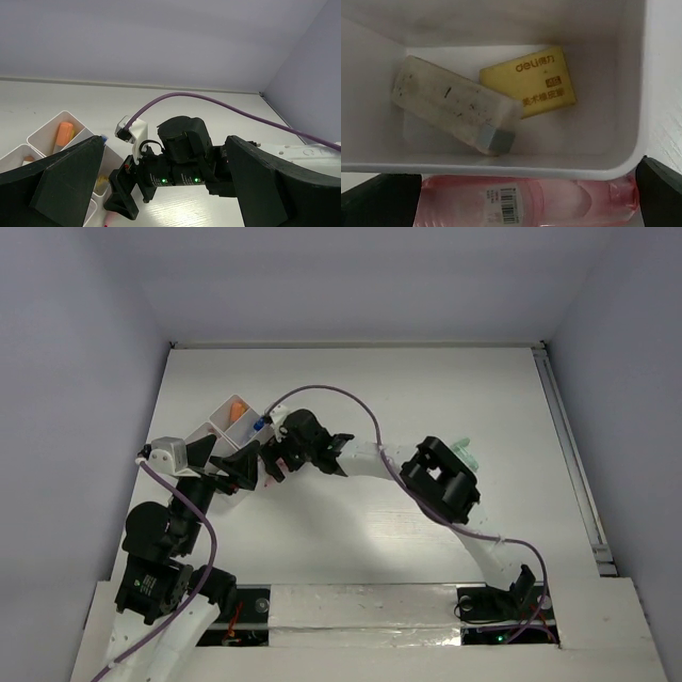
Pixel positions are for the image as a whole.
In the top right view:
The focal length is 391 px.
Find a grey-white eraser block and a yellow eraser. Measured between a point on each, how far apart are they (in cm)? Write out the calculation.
Grey-white eraser block: at (455, 106), depth ~ 13.4 cm
Yellow eraser: at (531, 83), depth ~ 14.0 cm
Gap in the image plane ~ 2.7 cm
Depth gap = 14.0 - 13.4 = 0.6 cm
Distance = sqrt(gap in the image plane**2 + depth gap**2) = sqrt(2.7**2 + 0.6**2) = 2.8 cm
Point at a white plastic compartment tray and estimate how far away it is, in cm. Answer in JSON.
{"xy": [639, 28], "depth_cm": 8.2}
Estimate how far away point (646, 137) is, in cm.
7.9
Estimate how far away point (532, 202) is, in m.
0.141
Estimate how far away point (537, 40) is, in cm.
14.7
